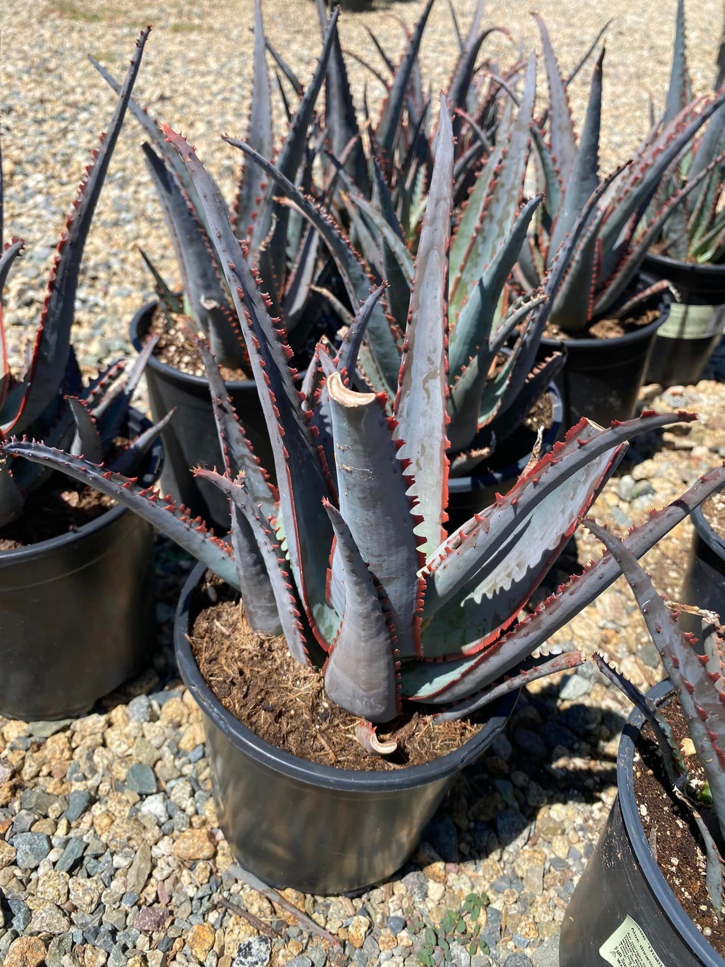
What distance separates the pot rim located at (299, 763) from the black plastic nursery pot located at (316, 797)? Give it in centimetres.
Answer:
3.4
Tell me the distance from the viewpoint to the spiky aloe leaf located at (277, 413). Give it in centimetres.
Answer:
46.2
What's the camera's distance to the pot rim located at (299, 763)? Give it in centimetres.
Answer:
50.4
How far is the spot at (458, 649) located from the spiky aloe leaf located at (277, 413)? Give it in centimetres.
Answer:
15.9
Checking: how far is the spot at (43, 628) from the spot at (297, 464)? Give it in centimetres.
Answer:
25.7
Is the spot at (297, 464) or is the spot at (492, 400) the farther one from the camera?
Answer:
spot at (492, 400)
